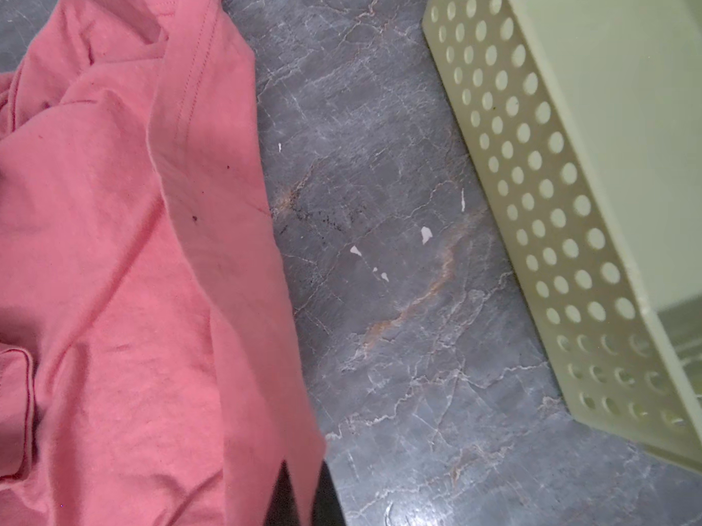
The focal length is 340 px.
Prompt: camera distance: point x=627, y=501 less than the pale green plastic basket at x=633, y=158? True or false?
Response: true

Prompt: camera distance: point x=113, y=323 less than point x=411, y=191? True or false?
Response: true

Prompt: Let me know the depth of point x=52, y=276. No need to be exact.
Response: 0.19 meters

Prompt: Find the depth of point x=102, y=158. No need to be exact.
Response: 0.20 meters

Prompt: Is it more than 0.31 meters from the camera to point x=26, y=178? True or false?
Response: false

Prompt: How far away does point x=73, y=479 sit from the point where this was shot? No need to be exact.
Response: 0.17 meters

